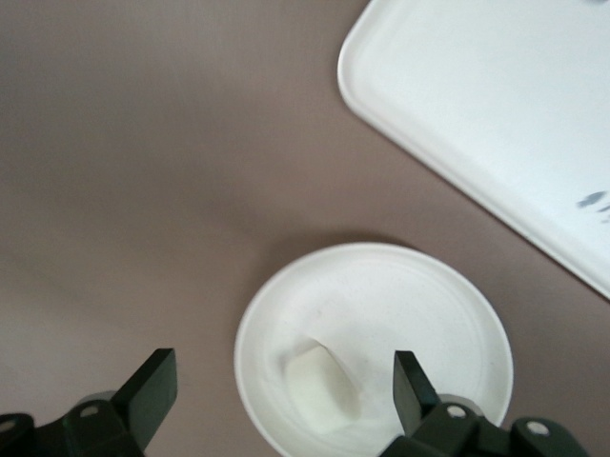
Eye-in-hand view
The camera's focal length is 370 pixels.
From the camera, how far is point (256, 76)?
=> 10.0 inches.
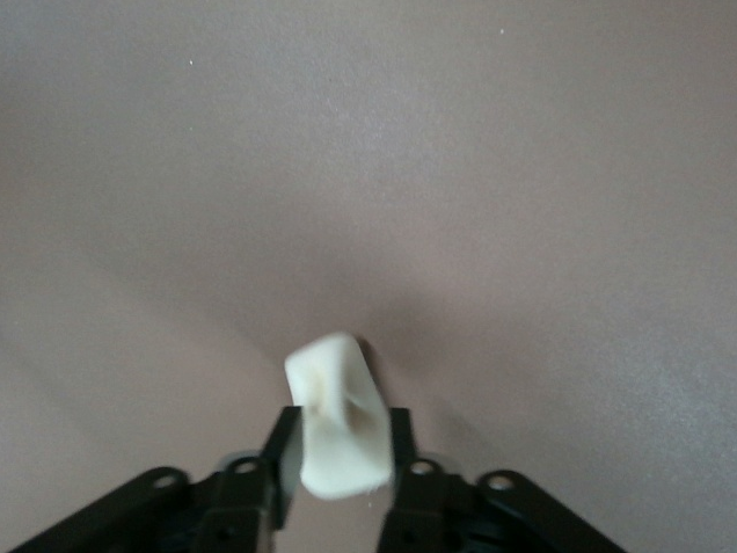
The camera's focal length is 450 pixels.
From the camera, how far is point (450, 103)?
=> 7.1 inches.
